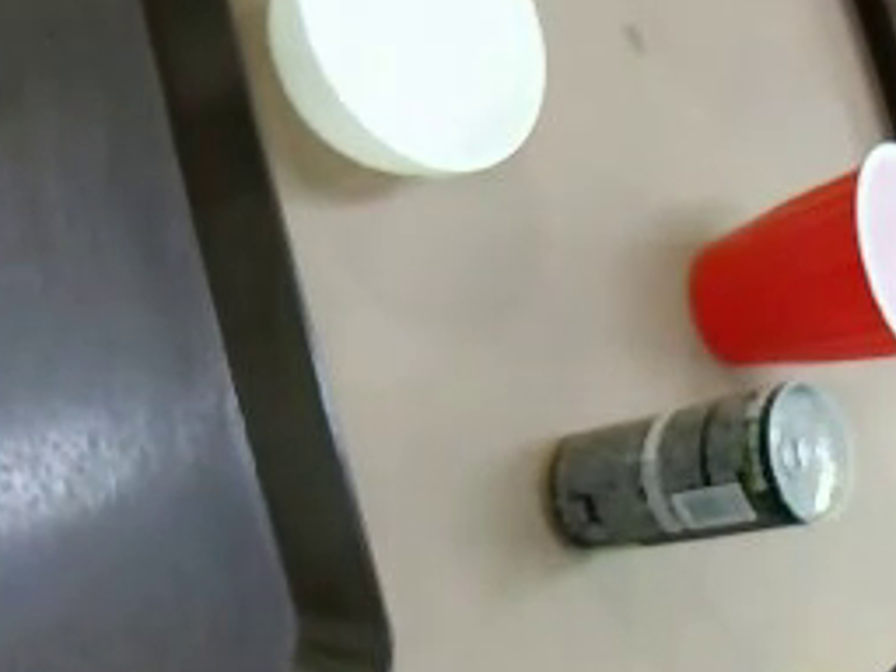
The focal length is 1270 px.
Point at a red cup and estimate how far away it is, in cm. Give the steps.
Pixel: (852, 271)
Opposite edges: (831, 183), (831, 358)
Size in pixels = 358 - 183 = 175 px
True size: about 7.8 cm
Depth = focal length * true size / size in pixels = 1270 * 7.8 / 175 = 56.6 cm
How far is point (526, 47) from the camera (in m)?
0.473
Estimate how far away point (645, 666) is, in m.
0.527
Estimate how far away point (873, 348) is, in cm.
54.1
